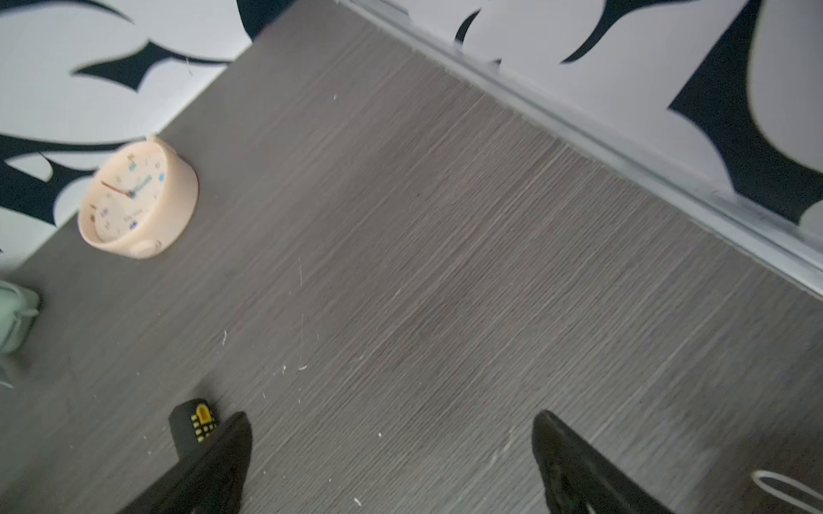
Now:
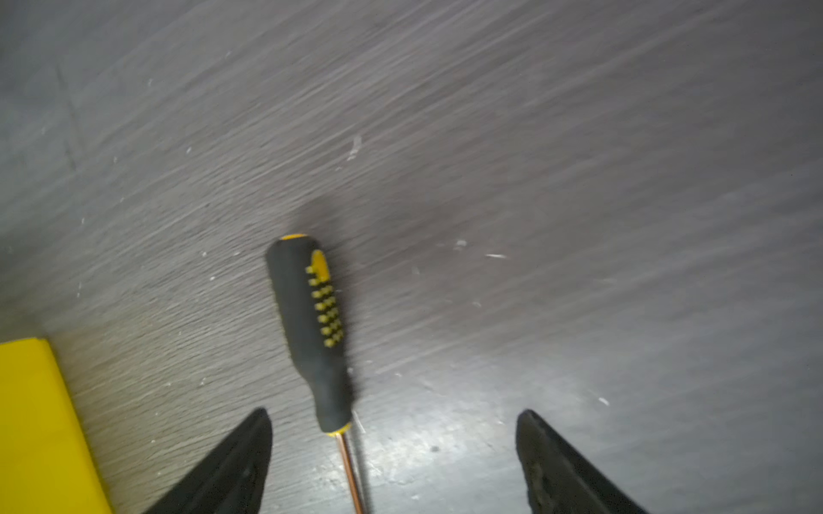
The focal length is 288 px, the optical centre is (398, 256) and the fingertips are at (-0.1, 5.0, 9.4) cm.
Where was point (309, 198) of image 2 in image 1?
[203, 375]
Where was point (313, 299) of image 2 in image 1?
[197, 434]
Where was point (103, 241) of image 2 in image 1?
[82, 456]
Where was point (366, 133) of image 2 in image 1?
[229, 327]
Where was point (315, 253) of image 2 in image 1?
[199, 406]
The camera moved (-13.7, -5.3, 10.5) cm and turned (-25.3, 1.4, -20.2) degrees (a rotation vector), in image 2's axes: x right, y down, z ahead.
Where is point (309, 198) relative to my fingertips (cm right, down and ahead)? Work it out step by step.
In image 1: (203, 375)
Lens distortion: small
Without the rotation = (203, 375) rotated by (25.3, -1.4, 20.2) degrees = (191, 171)
Disparity in x = 191 − 309 = -118 px
Pixels from centre = 191 − 398 = -207 px
Depth = (focal length × move right − pixels from centre × move ahead) ÷ disparity = (288 × (-13.7) − (-207) × 10.5) ÷ (-118) = (-3945.6 − (-2173.5)) ÷ (-118) = -1772.1 ÷ (-118) = 15.0 cm
Right of the camera = (x − centre x) × depth ÷ focal length = (309 − 398) × 15.0 ÷ 288 = -4.6 cm
Down from the camera = (y − centre y) × depth ÷ focal length = (198 − 256) × 15.0 ÷ 288 = -3.0 cm
Offset = (right, down, depth) − fingertips = (-4.6, -3.0, 15.0) − (-0.1, 5.0, 9.4) = (-4.5, -8.0, 5.6) cm
If I closed now, would that point be between the fingertips? no
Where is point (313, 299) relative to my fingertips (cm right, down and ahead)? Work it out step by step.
In image 1: (197, 434)
Lens distortion: small
Without the rotation = (197, 434) rotated by (25.3, -1.4, 20.2) degrees = (184, 222)
Disparity in x = 184 − 313 = -129 px
Pixels from centre = 184 − 398 = -214 px
Depth = (focal length × move right − pixels from centre × move ahead) ÷ disparity = (288 × (-13.7) − (-214) × 10.5) ÷ (-129) = (-3945.6 − (-2247)) ÷ (-129) = -1698.6 ÷ (-129) = 13.2 cm
Right of the camera ≈ -3.9 cm
Down from the camera ≈ 1.8 cm
Offset = (right, down, depth) − fingertips = (-3.9, 1.8, 13.2) − (-0.1, 5.0, 9.4) = (-3.8, -3.2, 3.8) cm
If I closed now, would that point be between the fingertips? no
